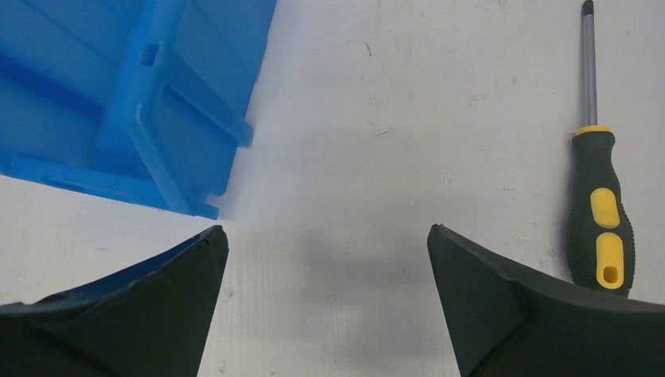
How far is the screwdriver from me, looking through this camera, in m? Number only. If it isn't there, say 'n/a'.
0.184

